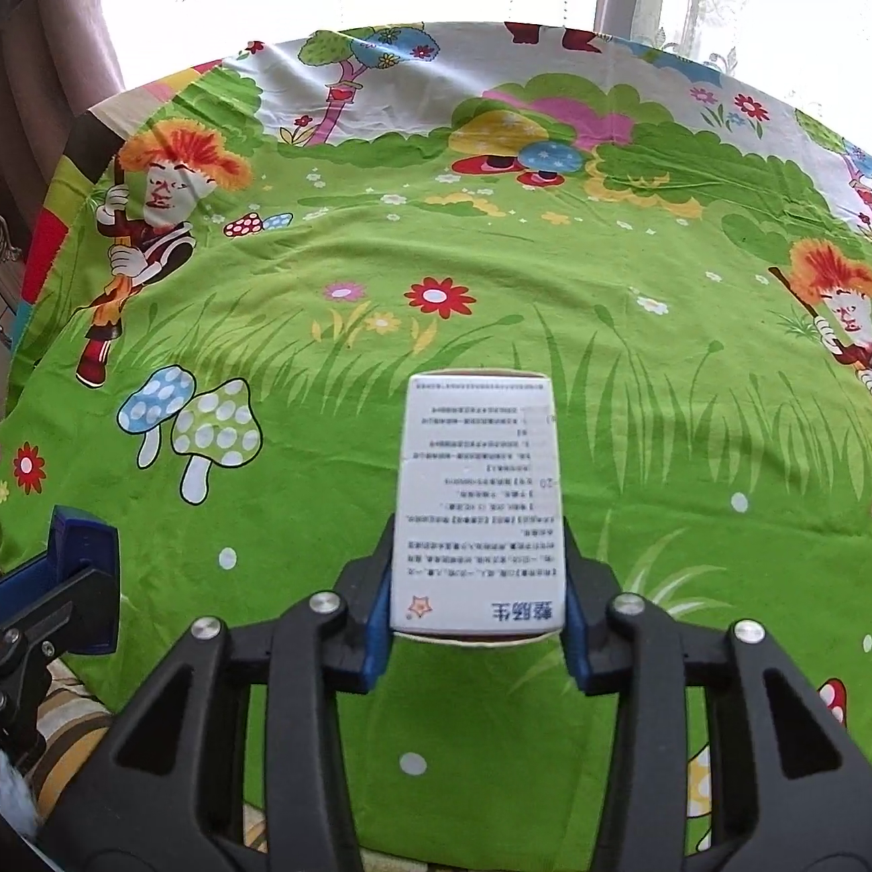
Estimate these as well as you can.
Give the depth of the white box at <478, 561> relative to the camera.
8.9 centimeters.
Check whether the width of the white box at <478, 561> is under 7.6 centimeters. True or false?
True.
